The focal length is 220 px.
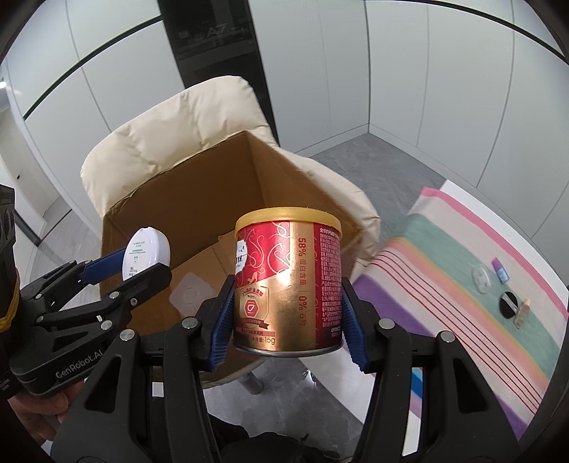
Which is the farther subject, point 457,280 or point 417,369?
point 457,280

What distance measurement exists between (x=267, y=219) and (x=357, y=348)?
0.065 metres

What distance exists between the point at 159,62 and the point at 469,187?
1660mm

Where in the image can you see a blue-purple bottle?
(500,271)

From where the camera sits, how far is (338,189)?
0.389m

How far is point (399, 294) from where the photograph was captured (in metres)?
0.309

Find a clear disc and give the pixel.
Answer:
(481,280)

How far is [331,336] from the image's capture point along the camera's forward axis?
85 millimetres

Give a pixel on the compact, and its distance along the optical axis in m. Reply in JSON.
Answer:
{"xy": [147, 251], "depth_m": 0.139}

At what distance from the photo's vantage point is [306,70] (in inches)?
37.12

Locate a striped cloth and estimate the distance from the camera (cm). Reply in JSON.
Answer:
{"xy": [462, 285], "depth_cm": 28.6}

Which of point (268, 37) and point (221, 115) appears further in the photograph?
point (268, 37)

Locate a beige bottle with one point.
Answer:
[521,313]

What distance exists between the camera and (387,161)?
123.3 cm

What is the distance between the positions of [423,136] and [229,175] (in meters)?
1.239

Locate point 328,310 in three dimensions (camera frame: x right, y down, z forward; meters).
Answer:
(0.018, 0.037, 0.087)

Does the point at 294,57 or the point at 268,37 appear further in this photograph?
the point at 294,57

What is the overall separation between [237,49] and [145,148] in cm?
65.5

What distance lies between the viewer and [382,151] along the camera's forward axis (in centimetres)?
130.3

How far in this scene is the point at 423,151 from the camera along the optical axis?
3.674 ft

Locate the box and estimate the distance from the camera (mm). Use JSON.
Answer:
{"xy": [199, 199], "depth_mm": 386}

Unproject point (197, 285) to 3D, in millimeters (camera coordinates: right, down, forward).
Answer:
(-170, 118, 387)

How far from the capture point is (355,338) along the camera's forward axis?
77 millimetres
